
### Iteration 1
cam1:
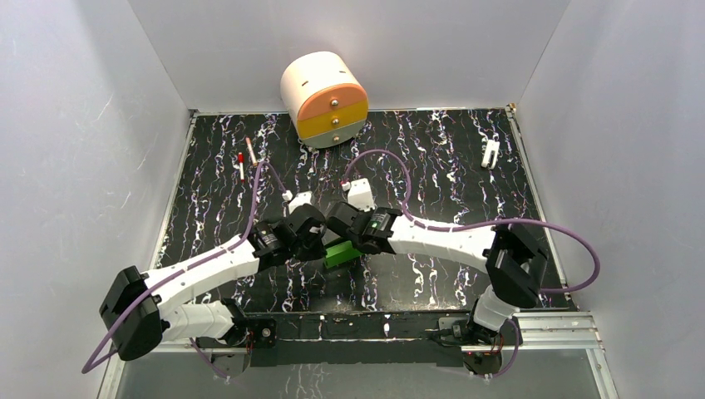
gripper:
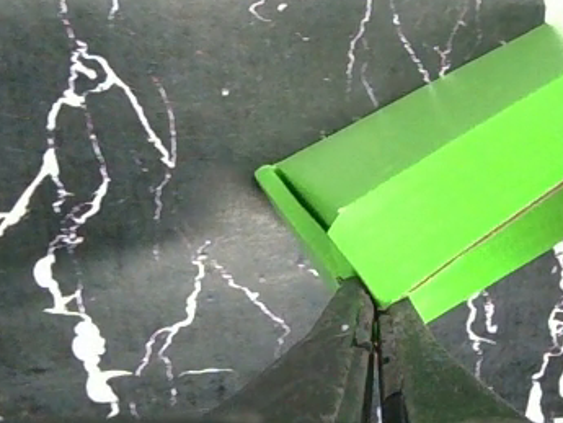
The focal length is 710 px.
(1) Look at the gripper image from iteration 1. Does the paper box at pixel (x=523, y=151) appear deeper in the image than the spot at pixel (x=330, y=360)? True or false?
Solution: true

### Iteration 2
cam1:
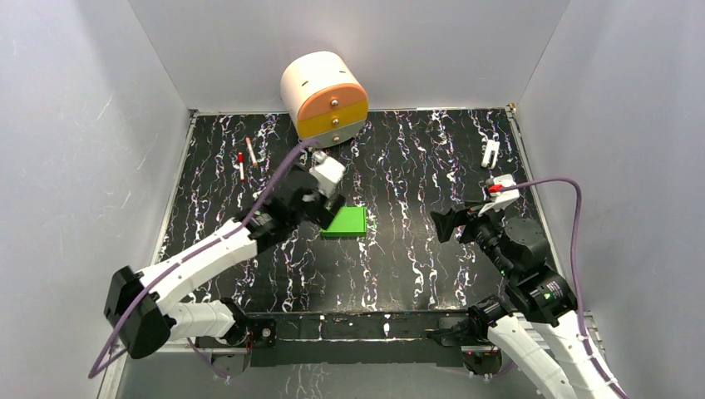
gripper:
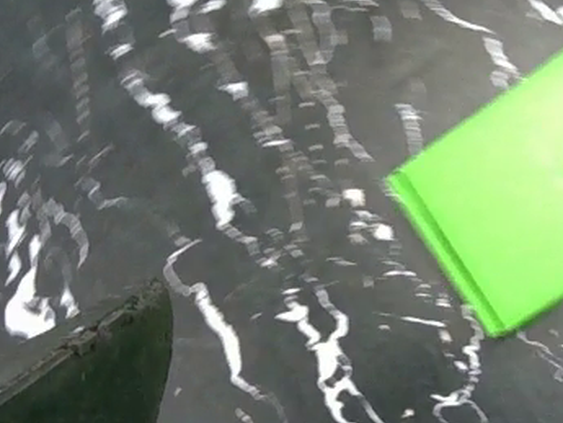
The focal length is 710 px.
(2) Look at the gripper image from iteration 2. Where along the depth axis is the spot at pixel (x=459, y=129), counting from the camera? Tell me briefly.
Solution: Looks like 28.9 cm.
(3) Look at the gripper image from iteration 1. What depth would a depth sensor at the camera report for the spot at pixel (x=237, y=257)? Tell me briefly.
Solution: 22.7 cm from the camera.
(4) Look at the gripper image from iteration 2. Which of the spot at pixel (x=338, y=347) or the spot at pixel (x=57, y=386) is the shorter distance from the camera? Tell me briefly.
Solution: It looks like the spot at pixel (x=57, y=386) is nearer.
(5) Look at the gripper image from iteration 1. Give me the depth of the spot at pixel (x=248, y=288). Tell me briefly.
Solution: Maybe 23.1 cm.
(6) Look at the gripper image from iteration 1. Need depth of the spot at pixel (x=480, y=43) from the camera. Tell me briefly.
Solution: Around 22.2 cm.
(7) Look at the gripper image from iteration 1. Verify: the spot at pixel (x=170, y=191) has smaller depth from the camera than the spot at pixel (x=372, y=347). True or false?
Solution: false
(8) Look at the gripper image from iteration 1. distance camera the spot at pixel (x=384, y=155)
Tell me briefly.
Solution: The spot at pixel (x=384, y=155) sits about 16.9 cm away.
